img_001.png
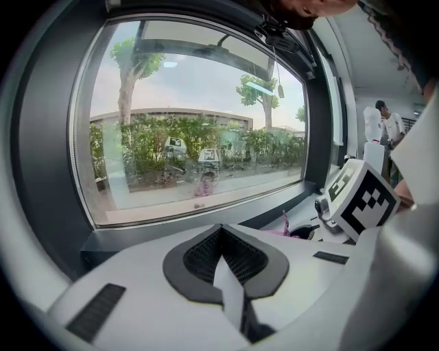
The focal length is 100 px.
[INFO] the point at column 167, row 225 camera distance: 204 millimeters
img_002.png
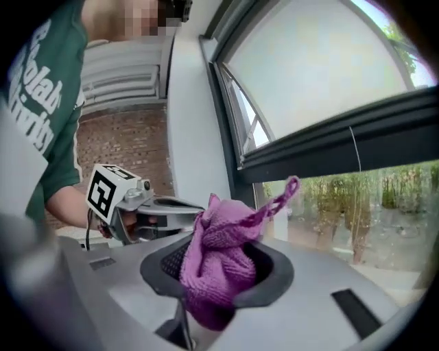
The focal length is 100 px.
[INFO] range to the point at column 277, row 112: 461 millimeters
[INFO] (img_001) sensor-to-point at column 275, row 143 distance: 359 millimeters
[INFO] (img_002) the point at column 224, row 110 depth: 487 millimeters
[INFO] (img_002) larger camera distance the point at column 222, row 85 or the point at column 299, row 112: the point at column 222, row 85
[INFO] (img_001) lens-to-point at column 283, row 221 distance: 277 millimeters
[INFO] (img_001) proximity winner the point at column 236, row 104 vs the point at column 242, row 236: the point at column 242, row 236
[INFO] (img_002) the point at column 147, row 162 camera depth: 1242 millimeters
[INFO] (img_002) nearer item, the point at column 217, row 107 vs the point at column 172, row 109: the point at column 172, row 109
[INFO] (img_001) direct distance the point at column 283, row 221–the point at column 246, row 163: 218 millimeters
